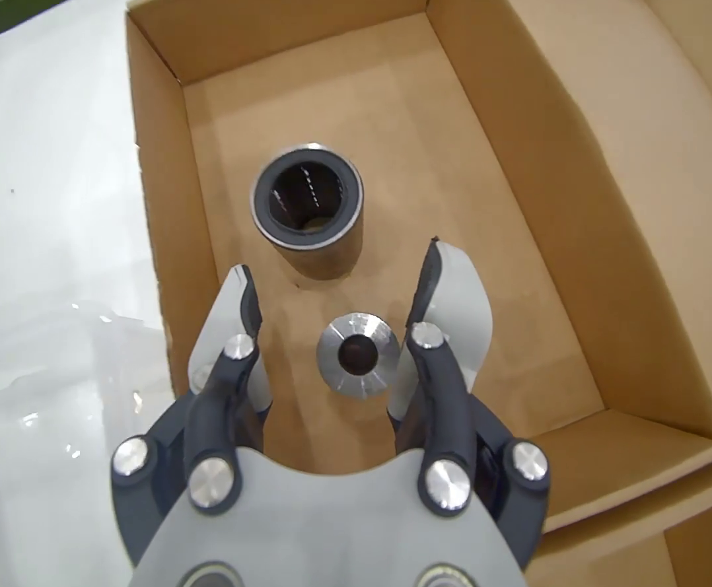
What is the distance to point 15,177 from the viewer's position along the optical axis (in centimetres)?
22.5

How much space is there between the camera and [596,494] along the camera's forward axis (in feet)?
0.390

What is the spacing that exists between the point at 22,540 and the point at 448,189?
36.2 cm

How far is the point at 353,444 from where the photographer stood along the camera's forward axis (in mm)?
185

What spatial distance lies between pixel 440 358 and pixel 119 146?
280 millimetres

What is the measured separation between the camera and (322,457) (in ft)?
0.604

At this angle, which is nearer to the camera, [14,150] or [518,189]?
[518,189]

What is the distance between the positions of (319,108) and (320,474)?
9.28 inches

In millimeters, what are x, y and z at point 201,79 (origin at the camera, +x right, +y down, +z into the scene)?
(-121, -165, 222)

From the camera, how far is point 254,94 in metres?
0.218

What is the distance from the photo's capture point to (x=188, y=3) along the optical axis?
6.66 inches

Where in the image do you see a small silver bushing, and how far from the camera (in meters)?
[358,354], 0.142 meters

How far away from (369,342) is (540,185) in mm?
132

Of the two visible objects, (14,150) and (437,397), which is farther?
(14,150)

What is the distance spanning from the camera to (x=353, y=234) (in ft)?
0.467

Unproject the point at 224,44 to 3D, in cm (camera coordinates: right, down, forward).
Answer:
(-9.4, -17.6, 20.1)

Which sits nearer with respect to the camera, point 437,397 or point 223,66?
point 437,397

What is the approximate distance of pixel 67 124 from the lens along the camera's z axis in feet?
0.752
